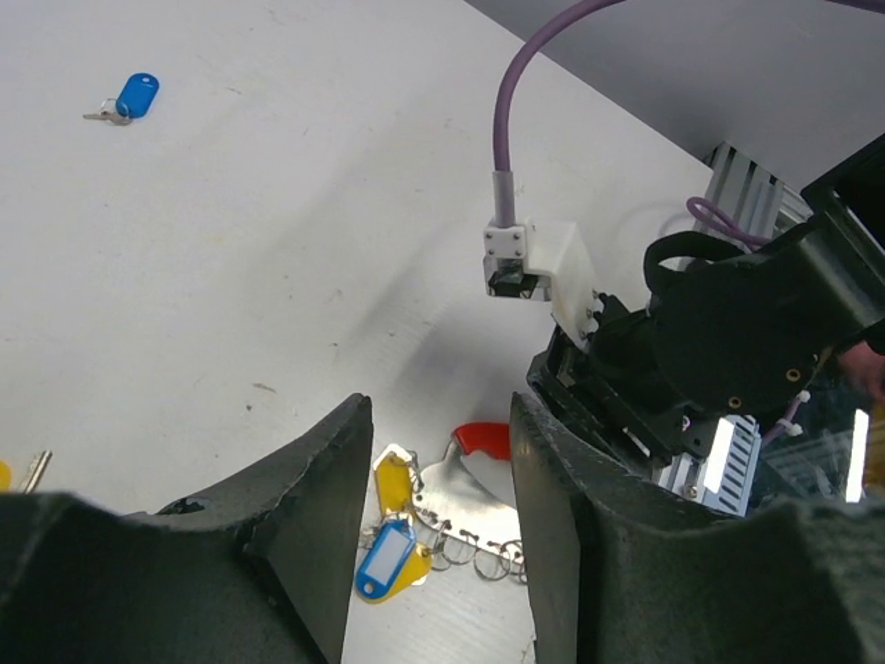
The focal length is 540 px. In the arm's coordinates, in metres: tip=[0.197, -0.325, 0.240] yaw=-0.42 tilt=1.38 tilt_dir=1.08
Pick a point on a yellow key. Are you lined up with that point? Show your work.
Yellow key: at (4, 476)
Spot straight below the gripper: (338, 526)
Error right in the image ≈ -0.184 m
Error up in the image ≈ 0.015 m
Image right, in the arm's axes = (cos(yaw), sin(yaw)) = (cos(-0.42), sin(-0.42)) = (0.913, -0.408)
Image up, in the arm's axes = (-sin(yaw), cos(yaw)) = (0.408, 0.913)
Move = error right × image right + error up × image up = -0.184 × (0.913, -0.408) + 0.015 × (0.408, 0.913) = (-0.162, 0.089) m
Goal = tip + move = (0.197, -0.325) + (-0.162, 0.089) = (0.035, -0.236) m
Length of the move = √((-0.162)² + 0.089²) = 0.185 m
Lined up (within 0.02 m)? 0.185 ≥ 0.02, so no
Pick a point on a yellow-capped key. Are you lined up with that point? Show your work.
Yellow-capped key: at (393, 484)
Spot straight below the gripper: (338, 526)
Error right in the image ≈ 0.033 m
Error up in the image ≈ 0.028 m
Image right, in the arm's axes = (cos(yaw), sin(yaw)) = (cos(-0.42), sin(-0.42)) = (0.913, -0.408)
Image up, in the arm's axes = (-sin(yaw), cos(yaw)) = (0.408, 0.913)
Move = error right × image right + error up × image up = 0.033 × (0.913, -0.408) + 0.028 × (0.408, 0.913) = (0.042, 0.012) m
Goal = tip + move = (0.197, -0.325) + (0.042, 0.012) = (0.239, -0.313) m
Length of the move = √(0.042² + 0.012²) = 0.044 m
Lined up (within 0.02 m)? 0.044 ≥ 0.02, so no
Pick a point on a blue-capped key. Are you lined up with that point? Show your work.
Blue-capped key: at (386, 562)
Spot straight below the gripper: (338, 526)
Error right in the image ≈ 0.030 m
Error up in the image ≈ -0.019 m
Image right, in the arm's axes = (cos(yaw), sin(yaw)) = (cos(-0.42), sin(-0.42)) = (0.913, -0.408)
Image up, in the arm's axes = (-sin(yaw), cos(yaw)) = (0.408, 0.913)
Move = error right × image right + error up × image up = 0.030 × (0.913, -0.408) + (-0.019) × (0.408, 0.913) = (0.020, -0.030) m
Goal = tip + move = (0.197, -0.325) + (0.020, -0.030) = (0.217, -0.355) m
Length of the move = √(0.020² + (-0.030)²) = 0.036 m
Lined up (within 0.02 m)? 0.036 ≥ 0.02, so no
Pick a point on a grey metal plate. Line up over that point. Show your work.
Grey metal plate: at (468, 495)
Spot straight below the gripper: (338, 526)
Error right in the image ≈ 0.085 m
Error up in the image ≈ 0.025 m
Image right, in the arm's axes = (cos(yaw), sin(yaw)) = (cos(-0.42), sin(-0.42)) = (0.913, -0.408)
Image up, in the arm's axes = (-sin(yaw), cos(yaw)) = (0.408, 0.913)
Move = error right × image right + error up × image up = 0.085 × (0.913, -0.408) + 0.025 × (0.408, 0.913) = (0.088, -0.012) m
Goal = tip + move = (0.197, -0.325) + (0.088, -0.012) = (0.285, -0.337) m
Length of the move = √(0.088² + (-0.012)²) = 0.089 m
Lined up before the move (within 0.02 m)? 0.089 ≥ 0.02, so no
